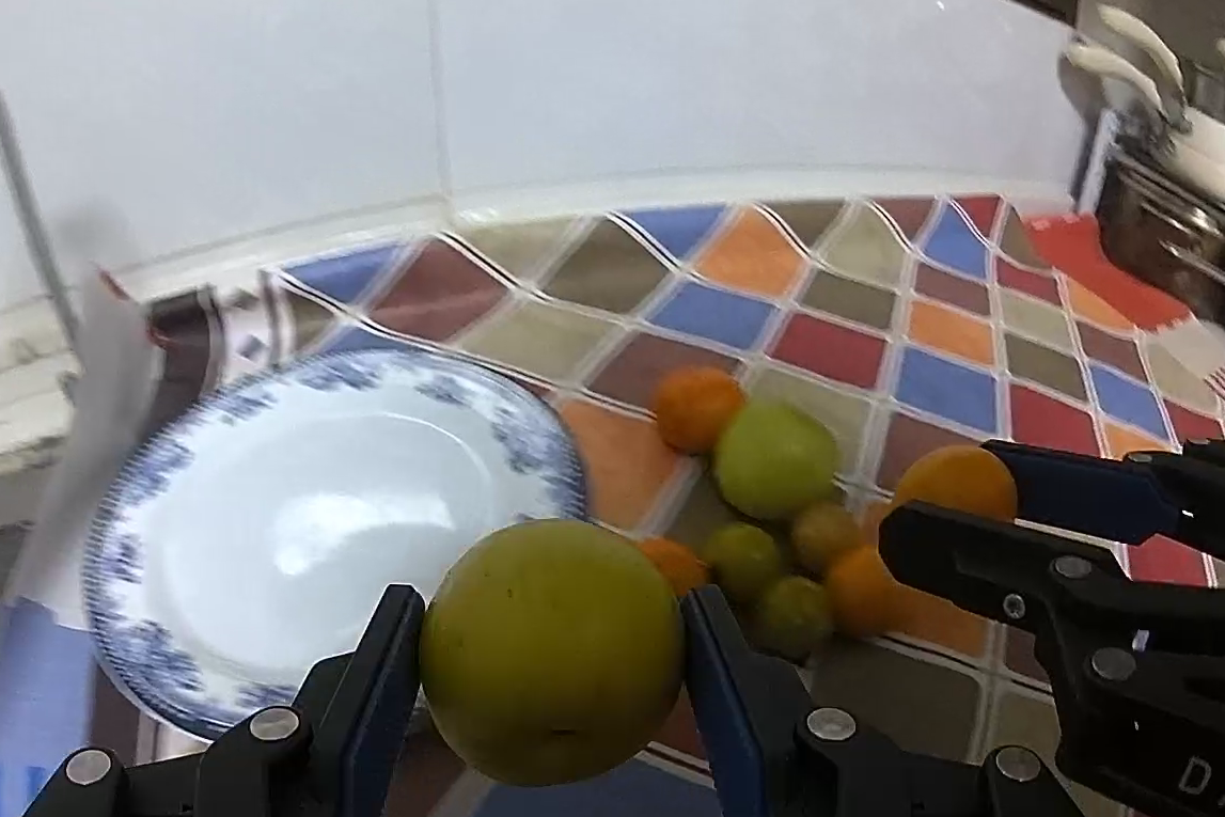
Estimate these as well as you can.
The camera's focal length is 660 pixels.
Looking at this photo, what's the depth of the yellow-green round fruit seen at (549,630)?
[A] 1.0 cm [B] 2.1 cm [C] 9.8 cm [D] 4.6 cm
[C]
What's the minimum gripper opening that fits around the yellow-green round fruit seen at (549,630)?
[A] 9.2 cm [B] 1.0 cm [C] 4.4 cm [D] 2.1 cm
[C]
